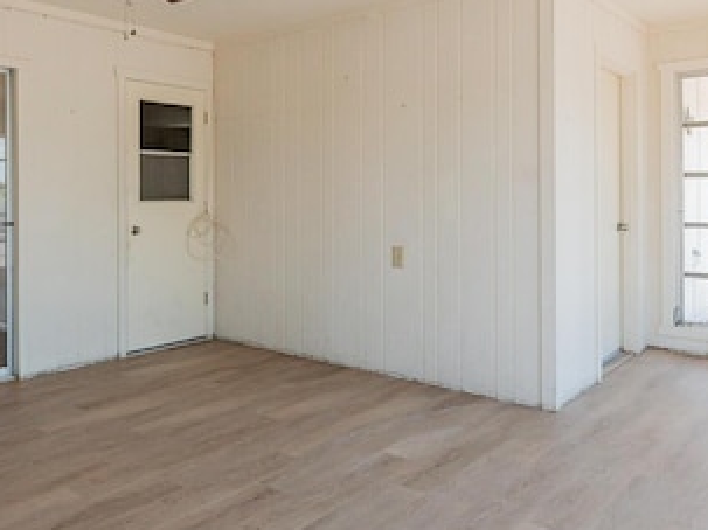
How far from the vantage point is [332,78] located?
4.96 meters

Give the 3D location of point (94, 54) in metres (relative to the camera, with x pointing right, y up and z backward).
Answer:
(-1.92, 1.56, -4.59)

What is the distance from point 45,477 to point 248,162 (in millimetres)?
3176

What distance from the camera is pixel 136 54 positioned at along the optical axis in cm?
492

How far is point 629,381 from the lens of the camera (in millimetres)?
5031

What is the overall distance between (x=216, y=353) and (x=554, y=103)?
305 cm

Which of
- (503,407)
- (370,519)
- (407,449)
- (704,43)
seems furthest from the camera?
(704,43)

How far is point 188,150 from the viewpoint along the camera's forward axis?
5537 millimetres

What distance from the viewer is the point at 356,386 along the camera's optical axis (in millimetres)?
4636

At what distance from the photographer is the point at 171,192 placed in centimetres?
543

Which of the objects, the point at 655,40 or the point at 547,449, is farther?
the point at 655,40

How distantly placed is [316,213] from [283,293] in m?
0.72

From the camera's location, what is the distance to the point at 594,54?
471cm

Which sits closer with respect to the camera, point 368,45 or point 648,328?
point 368,45

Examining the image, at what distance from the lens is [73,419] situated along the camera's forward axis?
146 inches

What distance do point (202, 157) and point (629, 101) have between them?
3.42 metres

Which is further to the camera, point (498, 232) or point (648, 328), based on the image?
point (648, 328)

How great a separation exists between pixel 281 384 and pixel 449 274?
1.32m

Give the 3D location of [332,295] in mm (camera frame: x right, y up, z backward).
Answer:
(-198, -212, -5153)

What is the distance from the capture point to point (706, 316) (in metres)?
5.97

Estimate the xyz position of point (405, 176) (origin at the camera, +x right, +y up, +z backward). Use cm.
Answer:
(31, 62, -469)

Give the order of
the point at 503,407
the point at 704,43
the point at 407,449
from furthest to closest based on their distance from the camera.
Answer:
the point at 704,43 > the point at 503,407 > the point at 407,449

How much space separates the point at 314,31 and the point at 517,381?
2.83 m
